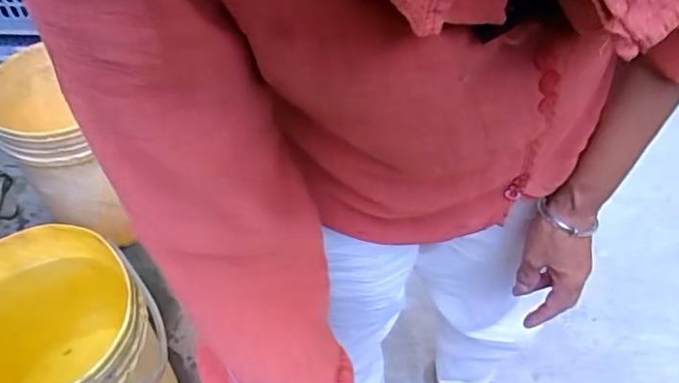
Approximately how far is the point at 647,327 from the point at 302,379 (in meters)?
1.07

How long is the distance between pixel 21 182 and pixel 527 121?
140.0 cm

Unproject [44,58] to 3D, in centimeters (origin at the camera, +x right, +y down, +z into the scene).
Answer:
(-64.9, -29.1, 127.2)

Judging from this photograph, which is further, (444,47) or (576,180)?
(576,180)

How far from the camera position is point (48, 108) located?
1.24 metres

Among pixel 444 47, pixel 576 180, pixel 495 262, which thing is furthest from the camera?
pixel 495 262

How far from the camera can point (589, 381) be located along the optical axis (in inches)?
43.58

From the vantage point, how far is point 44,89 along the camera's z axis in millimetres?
1244

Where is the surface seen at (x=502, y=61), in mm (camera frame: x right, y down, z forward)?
(85, -67, 304)

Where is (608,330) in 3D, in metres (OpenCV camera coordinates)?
(0.559, 0.289, 1.199)

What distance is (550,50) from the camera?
0.32 m

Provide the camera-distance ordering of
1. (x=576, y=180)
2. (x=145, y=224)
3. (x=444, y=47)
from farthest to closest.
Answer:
(x=576, y=180), (x=145, y=224), (x=444, y=47)

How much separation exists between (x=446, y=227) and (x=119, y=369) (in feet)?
1.68

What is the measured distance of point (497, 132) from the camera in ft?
1.16

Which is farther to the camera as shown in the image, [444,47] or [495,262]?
[495,262]

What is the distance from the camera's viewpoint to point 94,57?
23.2 cm

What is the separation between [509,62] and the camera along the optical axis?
0.31m

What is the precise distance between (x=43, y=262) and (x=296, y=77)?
0.78 metres

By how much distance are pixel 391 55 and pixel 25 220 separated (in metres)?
1.34

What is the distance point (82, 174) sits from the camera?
42.25 inches

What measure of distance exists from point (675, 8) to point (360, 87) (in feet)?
0.44

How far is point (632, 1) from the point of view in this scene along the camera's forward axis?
0.22 metres
